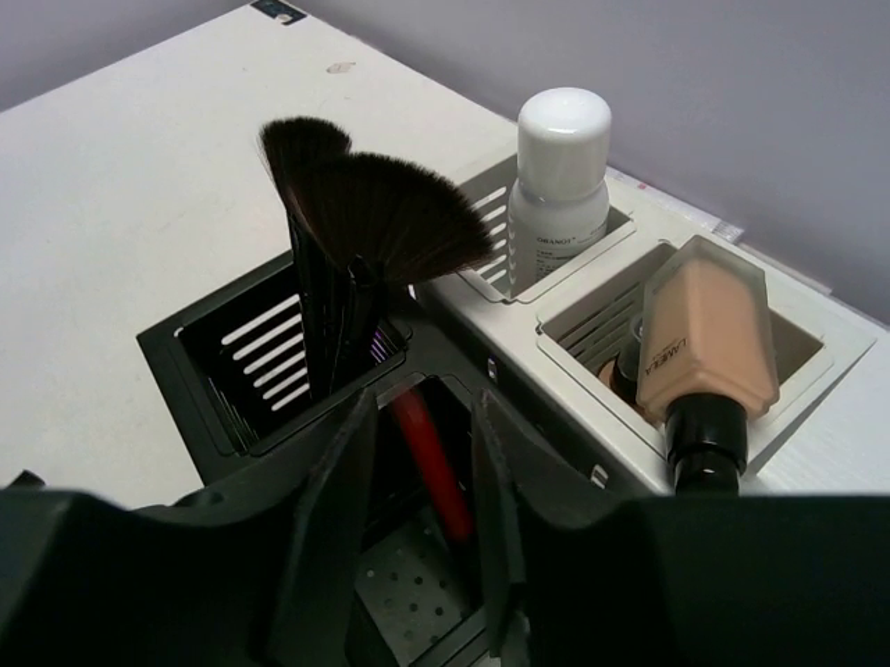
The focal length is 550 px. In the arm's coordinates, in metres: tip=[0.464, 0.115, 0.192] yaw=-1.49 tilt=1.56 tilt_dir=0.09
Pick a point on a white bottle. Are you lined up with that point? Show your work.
White bottle: at (558, 207)
Spot straight below the gripper: (462, 563)
Offset right in the picture ≈ 0.050 m
Offset up in the picture ≈ 0.102 m
Picture right, in the arm's axes = (cos(yaw), sin(yaw)) = (cos(-1.49), sin(-1.49)) = (0.081, -0.997)
Picture up, in the arm's axes = (-sin(yaw), cos(yaw)) = (0.997, 0.081)
Move = offset right · picture right + offset up · picture up = 0.050 · (0.081, -0.997) + 0.102 · (0.997, 0.081) = (0.106, -0.042) m
Target = tip + move = (0.464, 0.115) + (0.106, -0.042) = (0.570, 0.073) m
Distance to move = √(0.106² + (-0.042)²) = 0.114 m
Lined up (within 0.02 m)? 0.114 ≥ 0.02, so no
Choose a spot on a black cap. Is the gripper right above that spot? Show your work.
Black cap: at (705, 424)
Spot straight below the gripper: (462, 563)
Offset right in the picture ≈ 0.082 m
Offset up in the picture ≈ 0.001 m
Picture right, in the arm's axes = (cos(yaw), sin(yaw)) = (cos(-1.49), sin(-1.49)) = (0.081, -0.997)
Picture up, in the arm's axes = (-sin(yaw), cos(yaw)) = (0.997, 0.081)
Move = offset right · picture right + offset up · picture up = 0.082 · (0.081, -0.997) + 0.001 · (0.997, 0.081) = (0.008, -0.082) m
Target = tip + move = (0.464, 0.115) + (0.008, -0.082) = (0.472, 0.033) m
Distance to move = √(0.008² + (-0.082)²) = 0.082 m
Lined up (within 0.02 m)? 0.082 ≥ 0.02, so no
